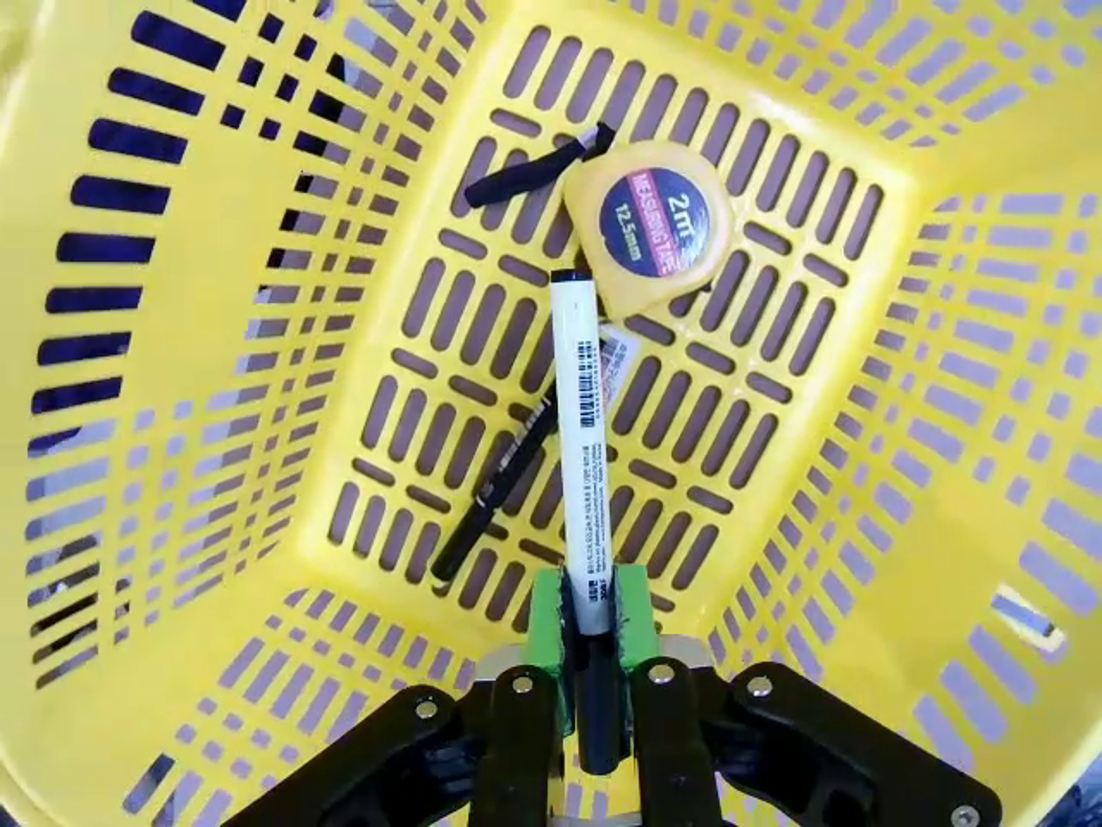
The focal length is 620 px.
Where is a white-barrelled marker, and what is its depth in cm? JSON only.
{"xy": [575, 328], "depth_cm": 12.7}
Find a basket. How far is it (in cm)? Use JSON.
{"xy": [278, 352], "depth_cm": 19.9}
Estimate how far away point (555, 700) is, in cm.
10.0
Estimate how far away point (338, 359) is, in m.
0.24
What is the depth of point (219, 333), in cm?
16.3
